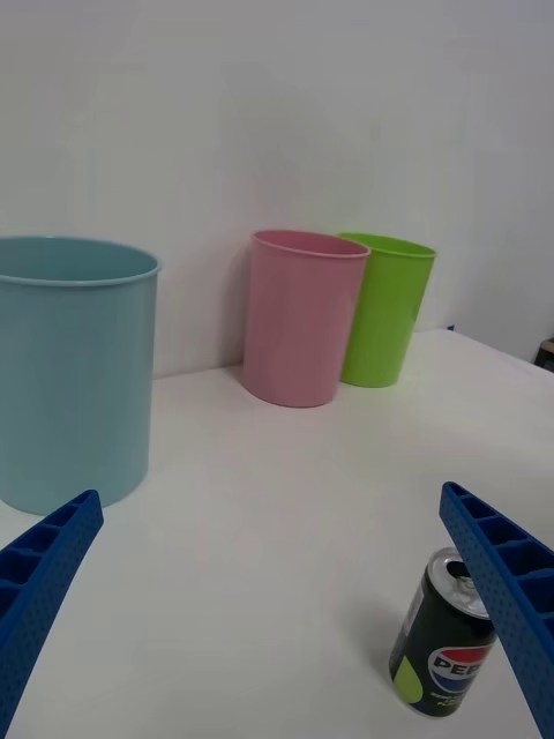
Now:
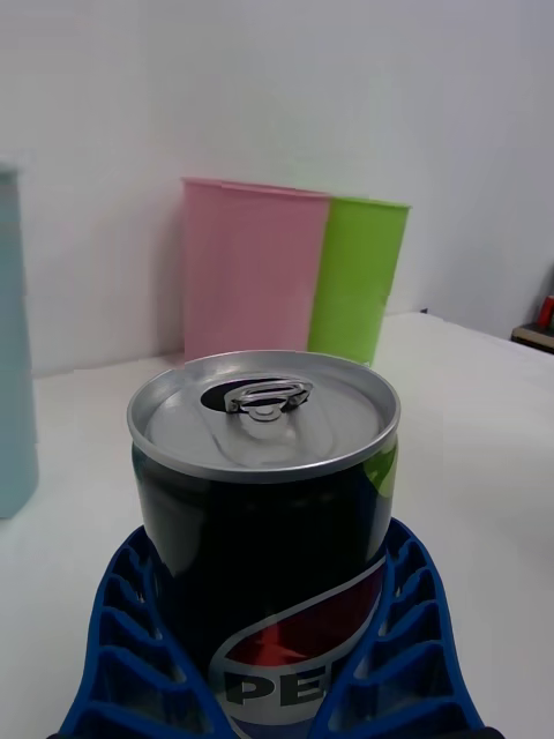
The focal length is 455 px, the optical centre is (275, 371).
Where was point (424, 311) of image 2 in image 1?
[450, 328]
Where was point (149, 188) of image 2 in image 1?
[224, 239]
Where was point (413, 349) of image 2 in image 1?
[435, 367]
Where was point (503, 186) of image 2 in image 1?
[533, 215]
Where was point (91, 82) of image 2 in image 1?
[187, 164]
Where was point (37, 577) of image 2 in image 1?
[158, 531]
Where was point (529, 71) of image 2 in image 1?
out of view
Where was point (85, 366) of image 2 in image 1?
[166, 375]
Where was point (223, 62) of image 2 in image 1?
[287, 138]
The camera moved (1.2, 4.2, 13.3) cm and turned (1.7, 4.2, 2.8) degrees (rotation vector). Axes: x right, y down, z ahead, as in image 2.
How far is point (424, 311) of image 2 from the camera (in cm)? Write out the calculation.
Same point in image 1: (450, 328)
Lens distortion: small
With the camera's turn undone = (450, 328) rotated by (-1.7, -4.2, -2.8) degrees = (410, 335)
Parallax in y = 335 - 311 = 24 px
Pixels from centre = 335 - 371 = -36 px
Depth = (focal length × move down - pixels from centre × move ahead) / parallax = (455 × 4.2 - (-36) × 13.3) / 24 = (1911 - (-478.8)) / 24 = 2389.8 / 24 = 99.6 cm
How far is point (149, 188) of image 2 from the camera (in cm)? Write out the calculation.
Same point in image 1: (224, 239)
Lens distortion: small
With the camera's turn undone = (224, 239) rotated by (-1.7, -4.2, -2.8) degrees = (184, 256)
Parallax in y = 256 - 188 = 68 px
Pixels from centre = 256 - 371 = -115 px
Depth = (focal length × move down - pixels from centre × move ahead) / parallax = (455 × 4.2 - (-115) × 13.3) / 68 = (1911 - (-1529.5)) / 68 = 3440.5 / 68 = 50.6 cm
